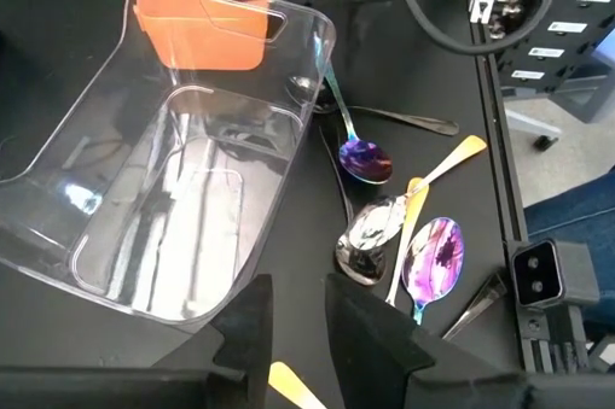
If y coordinates were measured upward from the bottom edge of the photo, which of the yellowish-orange handle located at (294, 392) or the purple-bowled spoon located at (433, 256) would have the smaller y?
A. the purple-bowled spoon
B. the yellowish-orange handle
B. the yellowish-orange handle
If a banner gradually covered the image from the top down, which of the purple-bowled spoon located at (433, 256) or the yellowish-orange handle located at (294, 392) would be hidden first?
A. the purple-bowled spoon
B. the yellowish-orange handle
A. the purple-bowled spoon
Does nudging the yellowish-orange handle located at (294, 392) on its right side, as the camera sees it, move it farther or closer, relative to the purple-bowled spoon located at (433, 256)?
A. closer
B. farther
B. farther
To switch this shot from landscape to portrait, suppose you rotate it a quarter turn to the right, clockwise. Would the purple-bowled spoon located at (433, 256) then sit above or below the yellowish-orange handle located at (294, 392)?
A. above
B. below
B. below
